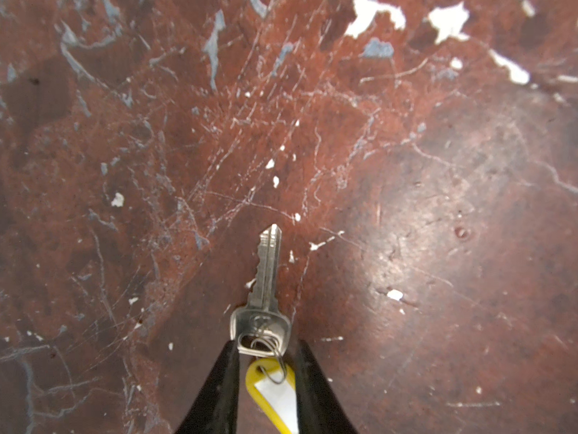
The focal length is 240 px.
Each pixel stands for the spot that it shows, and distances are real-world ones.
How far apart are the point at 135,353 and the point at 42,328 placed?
50 mm

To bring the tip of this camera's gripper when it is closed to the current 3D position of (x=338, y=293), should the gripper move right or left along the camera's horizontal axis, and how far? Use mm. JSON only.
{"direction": "right", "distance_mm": 28}

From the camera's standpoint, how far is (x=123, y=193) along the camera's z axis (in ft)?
0.306

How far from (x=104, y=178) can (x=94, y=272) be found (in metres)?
0.041

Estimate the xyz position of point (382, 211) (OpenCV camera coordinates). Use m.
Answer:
(0.032, -0.002, 0.089)

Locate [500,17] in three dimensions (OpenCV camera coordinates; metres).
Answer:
(0.061, -0.054, 0.076)

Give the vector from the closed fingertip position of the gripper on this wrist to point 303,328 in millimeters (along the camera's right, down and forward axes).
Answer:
(15, -8, 7)

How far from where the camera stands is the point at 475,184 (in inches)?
3.38

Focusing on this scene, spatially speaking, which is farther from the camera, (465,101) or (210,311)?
(210,311)

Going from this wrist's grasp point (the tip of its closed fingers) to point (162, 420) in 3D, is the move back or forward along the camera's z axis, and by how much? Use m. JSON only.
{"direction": "forward", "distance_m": 0.022}

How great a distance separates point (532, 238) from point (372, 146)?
0.060m

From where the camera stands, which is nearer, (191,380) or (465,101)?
(465,101)

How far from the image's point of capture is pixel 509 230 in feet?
0.289

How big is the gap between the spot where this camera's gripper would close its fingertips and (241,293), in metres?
0.024

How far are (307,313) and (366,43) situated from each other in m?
0.091

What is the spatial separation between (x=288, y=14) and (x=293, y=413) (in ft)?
0.467

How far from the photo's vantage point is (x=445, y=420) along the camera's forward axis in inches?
4.13

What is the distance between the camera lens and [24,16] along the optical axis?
81mm

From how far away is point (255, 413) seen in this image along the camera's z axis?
111mm

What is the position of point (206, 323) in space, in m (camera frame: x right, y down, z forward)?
(-0.036, 0.043, 0.103)

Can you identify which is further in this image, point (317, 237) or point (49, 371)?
point (49, 371)

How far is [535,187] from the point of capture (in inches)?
3.35

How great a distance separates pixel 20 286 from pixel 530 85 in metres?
0.215

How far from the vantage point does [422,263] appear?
0.092 metres

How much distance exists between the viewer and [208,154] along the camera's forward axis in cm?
8.8
